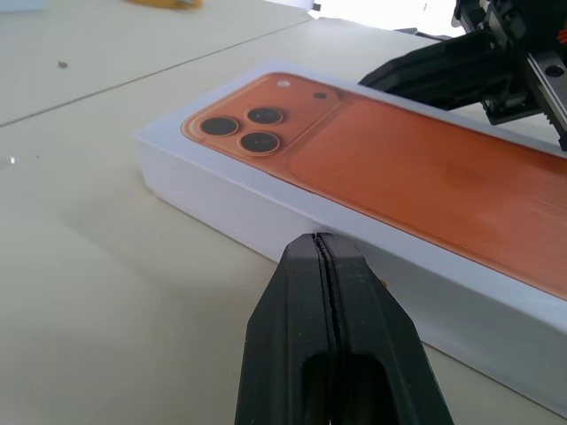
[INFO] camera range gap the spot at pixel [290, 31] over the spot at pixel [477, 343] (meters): 0.34
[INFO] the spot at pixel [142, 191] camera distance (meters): 0.15
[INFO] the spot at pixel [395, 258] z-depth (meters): 0.09
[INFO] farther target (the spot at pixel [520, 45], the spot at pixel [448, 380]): spot at pixel [520, 45]
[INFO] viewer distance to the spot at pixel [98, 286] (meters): 0.11
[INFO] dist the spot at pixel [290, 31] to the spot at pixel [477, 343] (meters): 0.44
